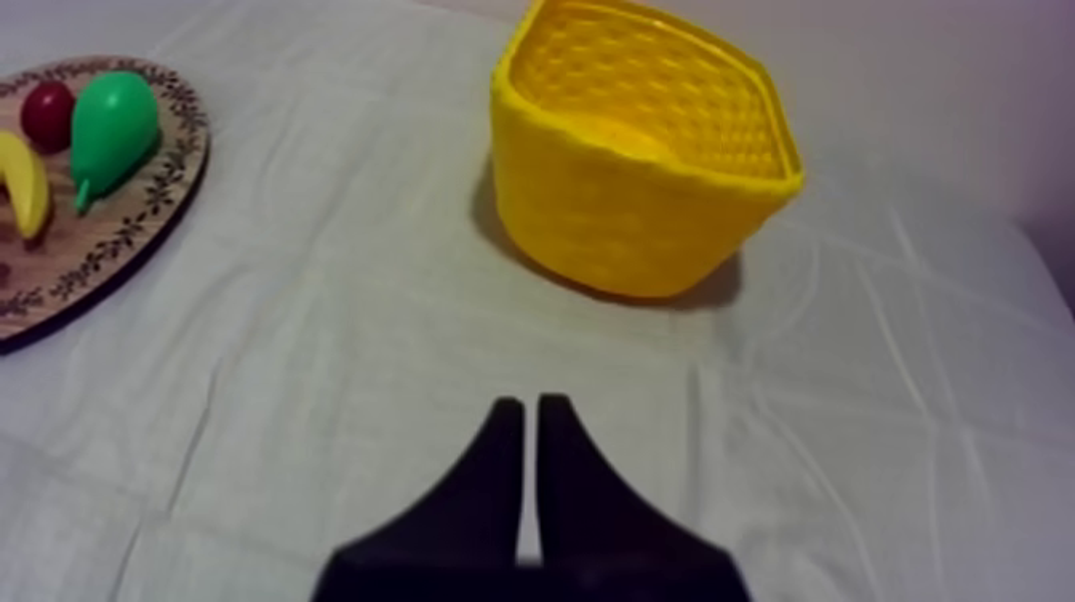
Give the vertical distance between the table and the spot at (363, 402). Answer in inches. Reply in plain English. Its height is 0.0 in.
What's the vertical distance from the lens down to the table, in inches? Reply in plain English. It's 10.1 in up.
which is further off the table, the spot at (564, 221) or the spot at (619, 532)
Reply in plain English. The spot at (619, 532) is higher.
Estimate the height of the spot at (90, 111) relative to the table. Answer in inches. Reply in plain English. Its height is 2.0 in.
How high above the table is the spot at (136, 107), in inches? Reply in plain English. Its height is 1.9 in.
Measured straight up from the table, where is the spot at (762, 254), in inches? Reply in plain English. Its height is 0.0 in.
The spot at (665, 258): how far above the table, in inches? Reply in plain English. It's 1.7 in up.
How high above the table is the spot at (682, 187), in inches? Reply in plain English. Its height is 3.8 in.
